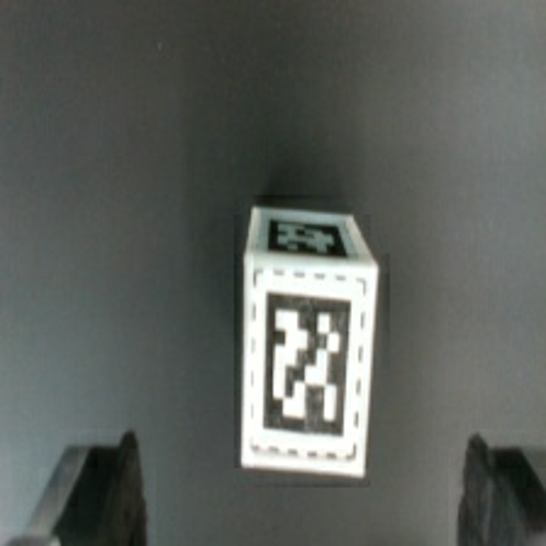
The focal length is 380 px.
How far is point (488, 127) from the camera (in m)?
0.114
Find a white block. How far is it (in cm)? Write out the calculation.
Location: (310, 276)
Edges: (244, 338), (371, 346)
Size in the image = √((371 - 244)² + (346 - 338)²) = 127 px
True size ≈ 3.0 cm
Distance from the camera = focal length · true size / size in the image = 380 · 3.0 / 127 = 9.0 cm
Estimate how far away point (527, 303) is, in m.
0.122
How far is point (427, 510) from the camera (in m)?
0.133
